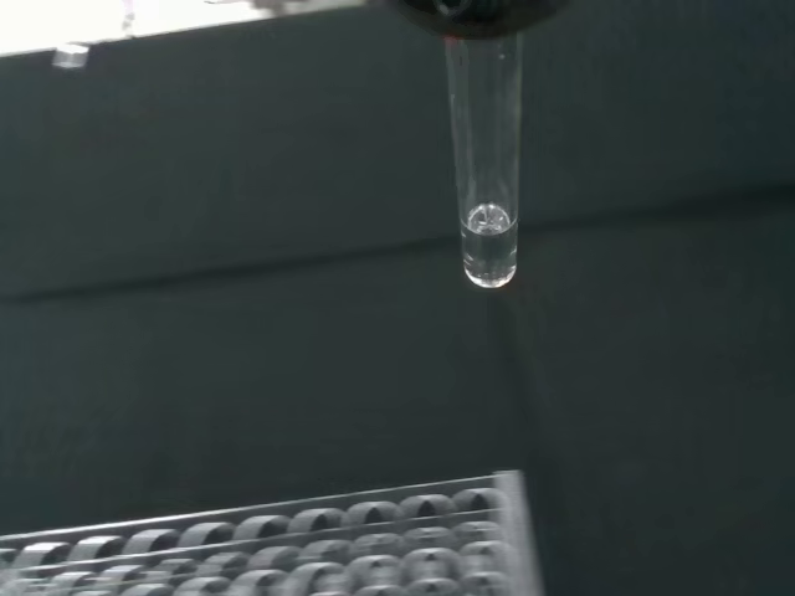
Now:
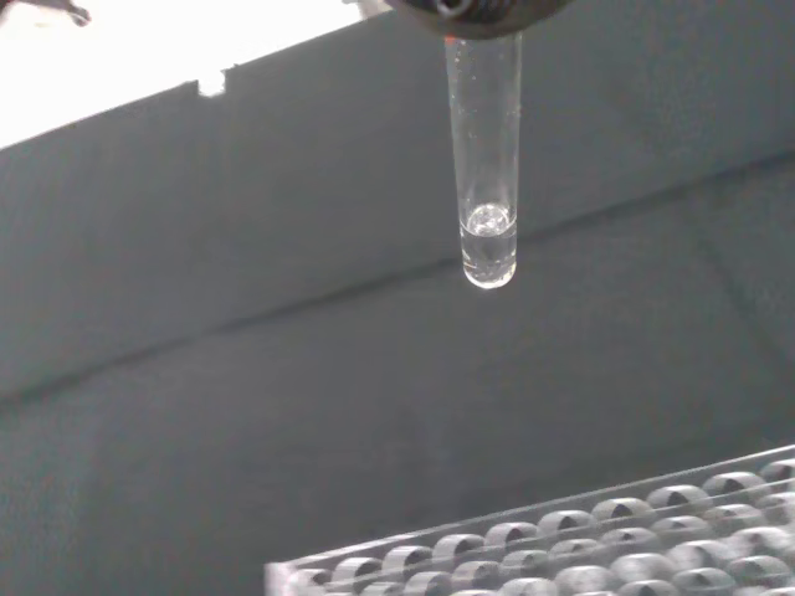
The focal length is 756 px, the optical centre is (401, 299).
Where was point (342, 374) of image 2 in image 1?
[112, 364]
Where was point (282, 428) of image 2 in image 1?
[34, 409]
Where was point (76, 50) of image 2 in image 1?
out of view
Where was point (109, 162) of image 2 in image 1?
out of view
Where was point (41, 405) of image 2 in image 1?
out of view
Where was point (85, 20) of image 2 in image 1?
out of view
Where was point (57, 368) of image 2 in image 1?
out of view
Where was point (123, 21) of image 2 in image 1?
out of view
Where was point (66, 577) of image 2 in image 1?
out of view
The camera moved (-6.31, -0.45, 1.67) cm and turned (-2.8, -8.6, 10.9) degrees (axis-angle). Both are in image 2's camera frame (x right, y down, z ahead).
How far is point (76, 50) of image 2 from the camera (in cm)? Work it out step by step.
Same point in image 1: out of view, so can't triangulate
Depth ≈ 292.6 cm
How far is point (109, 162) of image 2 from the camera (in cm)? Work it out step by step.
Same point in image 1: out of view, so can't triangulate
Depth ≈ 74.5 cm
